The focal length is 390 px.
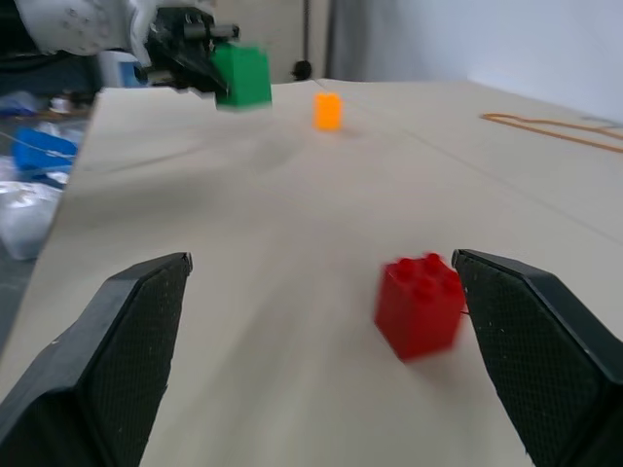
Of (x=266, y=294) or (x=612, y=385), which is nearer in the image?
(x=612, y=385)

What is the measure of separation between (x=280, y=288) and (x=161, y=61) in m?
0.220

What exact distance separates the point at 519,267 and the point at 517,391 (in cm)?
2.5

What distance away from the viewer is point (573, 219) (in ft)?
1.071

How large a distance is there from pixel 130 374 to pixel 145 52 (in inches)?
12.57

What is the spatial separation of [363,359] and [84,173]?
309 mm

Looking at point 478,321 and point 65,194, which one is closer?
point 478,321

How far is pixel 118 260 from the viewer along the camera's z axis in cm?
25.7

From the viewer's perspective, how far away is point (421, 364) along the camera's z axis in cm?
19.3

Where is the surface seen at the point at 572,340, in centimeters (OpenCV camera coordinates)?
(4.3, 1.7, 6.1)

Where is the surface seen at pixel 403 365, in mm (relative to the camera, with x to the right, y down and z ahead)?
(49, 66, 192)

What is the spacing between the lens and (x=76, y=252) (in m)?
0.263

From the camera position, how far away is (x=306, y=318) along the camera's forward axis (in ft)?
0.713

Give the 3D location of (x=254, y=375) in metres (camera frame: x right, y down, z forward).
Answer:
(-0.024, 0.068, 0.184)

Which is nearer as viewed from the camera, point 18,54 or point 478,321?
point 478,321

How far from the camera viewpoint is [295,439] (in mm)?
157

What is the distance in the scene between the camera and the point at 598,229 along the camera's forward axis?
31.2cm

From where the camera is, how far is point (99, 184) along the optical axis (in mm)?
344

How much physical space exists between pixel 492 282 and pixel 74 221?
30.5cm

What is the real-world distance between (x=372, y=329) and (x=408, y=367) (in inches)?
1.12

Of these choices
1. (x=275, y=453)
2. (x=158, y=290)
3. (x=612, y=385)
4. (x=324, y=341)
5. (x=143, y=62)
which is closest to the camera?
(x=612, y=385)

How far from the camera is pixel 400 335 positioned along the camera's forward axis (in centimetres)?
18.3

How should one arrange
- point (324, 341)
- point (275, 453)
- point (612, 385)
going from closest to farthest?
point (612, 385)
point (275, 453)
point (324, 341)
